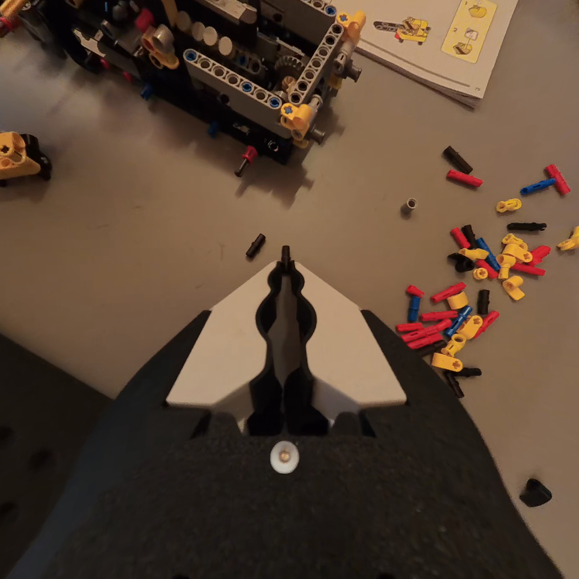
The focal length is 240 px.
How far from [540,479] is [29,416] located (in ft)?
0.934

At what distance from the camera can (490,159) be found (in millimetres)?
178

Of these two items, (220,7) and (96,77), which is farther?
(96,77)

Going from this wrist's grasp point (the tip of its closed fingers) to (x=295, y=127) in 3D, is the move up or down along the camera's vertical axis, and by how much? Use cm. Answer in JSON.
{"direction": "up", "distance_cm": 7.0}

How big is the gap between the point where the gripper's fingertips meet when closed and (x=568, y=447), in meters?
0.210

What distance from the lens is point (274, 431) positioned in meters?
0.140

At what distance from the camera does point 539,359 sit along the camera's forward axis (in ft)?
0.525

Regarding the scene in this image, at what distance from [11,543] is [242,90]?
0.767 ft

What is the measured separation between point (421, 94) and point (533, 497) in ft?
0.899

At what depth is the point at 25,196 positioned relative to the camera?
147 mm

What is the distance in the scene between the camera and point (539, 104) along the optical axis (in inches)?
7.41

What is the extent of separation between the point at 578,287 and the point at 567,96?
6.04 inches

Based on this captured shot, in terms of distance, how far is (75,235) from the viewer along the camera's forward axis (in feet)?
0.479

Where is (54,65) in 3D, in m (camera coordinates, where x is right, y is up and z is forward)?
(-0.154, 0.147, 0.159)

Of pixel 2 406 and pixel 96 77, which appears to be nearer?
pixel 2 406

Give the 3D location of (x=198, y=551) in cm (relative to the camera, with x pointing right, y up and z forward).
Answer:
(-1.4, -4.2, 3.8)

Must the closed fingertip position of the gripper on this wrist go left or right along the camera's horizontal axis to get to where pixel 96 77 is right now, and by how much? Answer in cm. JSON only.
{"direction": "left", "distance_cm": 12.7}

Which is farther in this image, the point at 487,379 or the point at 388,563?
the point at 487,379

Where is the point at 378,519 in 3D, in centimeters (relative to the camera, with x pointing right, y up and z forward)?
(1.5, -3.9, 4.2)

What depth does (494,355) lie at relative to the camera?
0.518 ft

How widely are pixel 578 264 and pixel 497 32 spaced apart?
0.190 m

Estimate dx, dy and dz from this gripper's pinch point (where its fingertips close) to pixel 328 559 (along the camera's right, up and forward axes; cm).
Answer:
(0.7, -5.7, -11.5)

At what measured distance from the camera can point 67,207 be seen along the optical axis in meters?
0.148

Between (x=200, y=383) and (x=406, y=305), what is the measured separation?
5.36 inches

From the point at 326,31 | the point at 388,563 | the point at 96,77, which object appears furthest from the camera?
the point at 96,77

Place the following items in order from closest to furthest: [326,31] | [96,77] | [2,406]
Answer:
[2,406]
[326,31]
[96,77]

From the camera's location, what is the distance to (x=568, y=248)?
0.547ft
